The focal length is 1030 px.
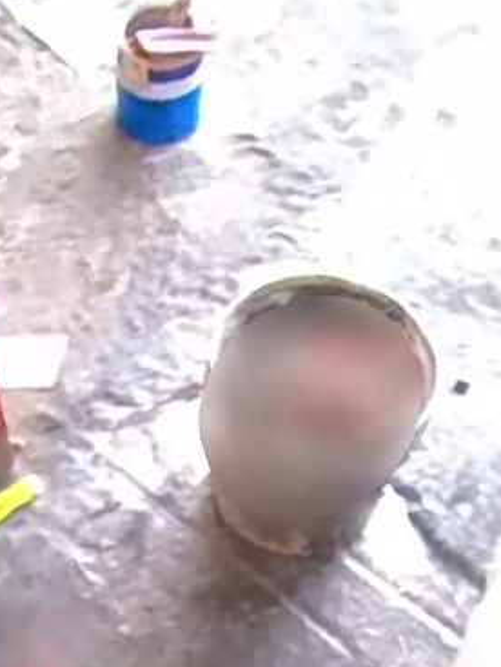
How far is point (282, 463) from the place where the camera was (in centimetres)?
144.8

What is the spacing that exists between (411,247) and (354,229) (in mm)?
103

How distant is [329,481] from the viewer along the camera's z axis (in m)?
1.448

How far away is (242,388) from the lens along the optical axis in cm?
142.1

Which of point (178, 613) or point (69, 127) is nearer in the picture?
point (178, 613)

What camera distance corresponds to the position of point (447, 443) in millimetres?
1566

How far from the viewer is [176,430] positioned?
1.541 m

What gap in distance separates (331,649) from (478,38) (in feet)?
4.194

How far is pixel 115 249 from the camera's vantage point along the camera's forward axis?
5.648ft

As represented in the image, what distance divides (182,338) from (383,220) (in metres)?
0.441

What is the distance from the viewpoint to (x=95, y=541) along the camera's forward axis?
4.681 ft

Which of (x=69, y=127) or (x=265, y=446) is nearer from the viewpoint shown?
(x=265, y=446)

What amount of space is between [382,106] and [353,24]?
0.169 metres

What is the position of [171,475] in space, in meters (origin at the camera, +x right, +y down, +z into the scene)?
(-0.117, 0.211, 1.511)

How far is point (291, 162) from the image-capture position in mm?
1829

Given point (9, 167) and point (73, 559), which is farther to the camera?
point (9, 167)

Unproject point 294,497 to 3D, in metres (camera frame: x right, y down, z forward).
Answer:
(0.062, 0.232, 1.456)

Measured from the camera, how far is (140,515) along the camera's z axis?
57.46 inches

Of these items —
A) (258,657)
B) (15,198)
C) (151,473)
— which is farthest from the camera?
(15,198)

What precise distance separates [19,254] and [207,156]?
389 millimetres

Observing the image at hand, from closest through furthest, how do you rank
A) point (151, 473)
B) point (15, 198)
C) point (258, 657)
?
point (258, 657) → point (151, 473) → point (15, 198)

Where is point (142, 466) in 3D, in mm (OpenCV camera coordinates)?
(-160, 198, 1515)

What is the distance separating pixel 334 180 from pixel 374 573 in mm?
715
